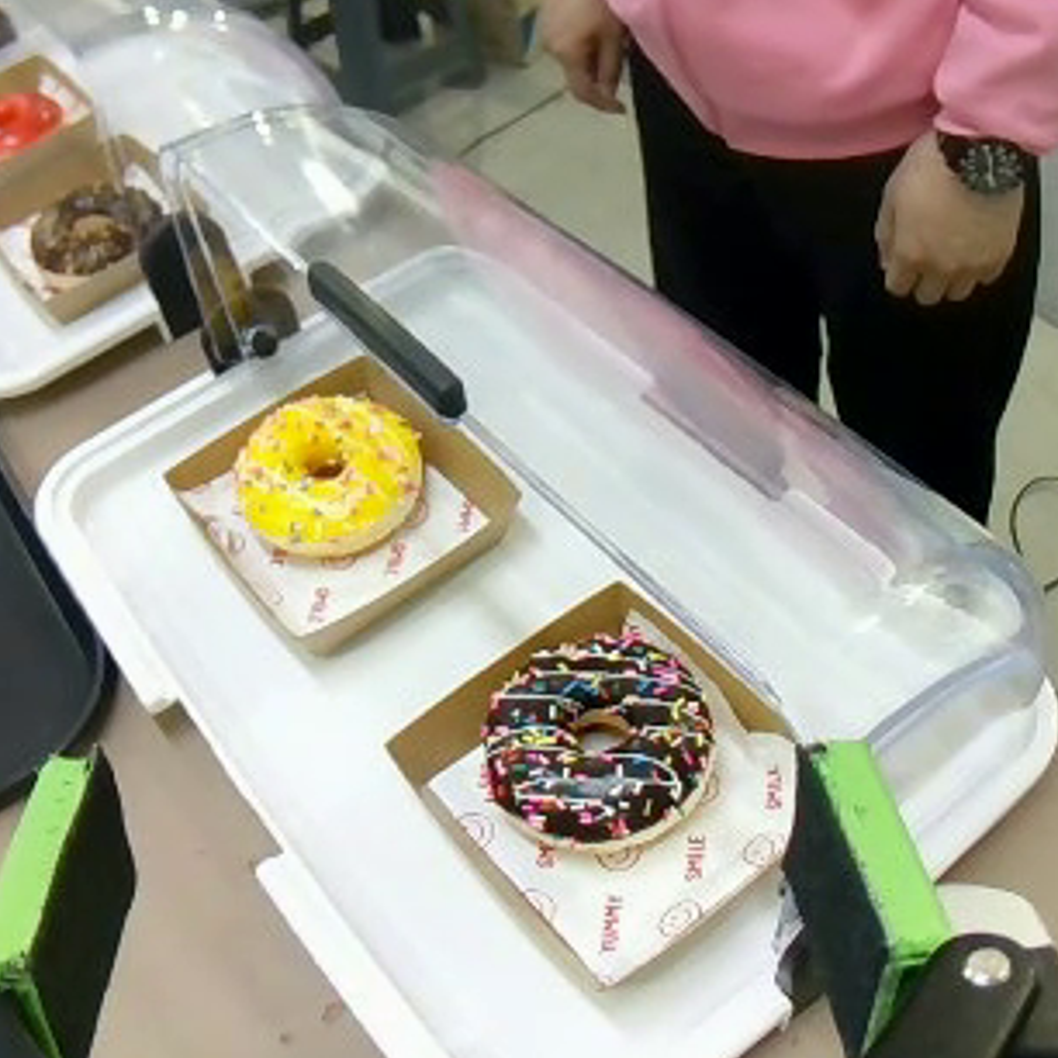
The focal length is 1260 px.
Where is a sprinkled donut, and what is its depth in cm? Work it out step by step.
Pixel: (586, 796)
Edges: (484, 778), (710, 713)
Apparent size = √((710 - 484)² + (778 - 713)²) = 235 px
Actual size ≈ 9.5 cm
Distance = focal length × actual size / apparent size = 1260 × 9.5 / 235 = 50.9 cm
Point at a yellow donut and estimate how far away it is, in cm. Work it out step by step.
Pixel: (333, 461)
Edges: (236, 477), (420, 477)
Apparent size = 420 - 236 = 184 px
Actual size ≈ 9.1 cm
Distance = focal length × actual size / apparent size = 1260 × 9.1 / 184 = 62.3 cm
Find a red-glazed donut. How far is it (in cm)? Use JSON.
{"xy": [25, 115], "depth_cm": 94.8}
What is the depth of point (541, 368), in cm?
68.3
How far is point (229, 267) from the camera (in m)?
0.637
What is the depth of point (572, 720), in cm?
50.6
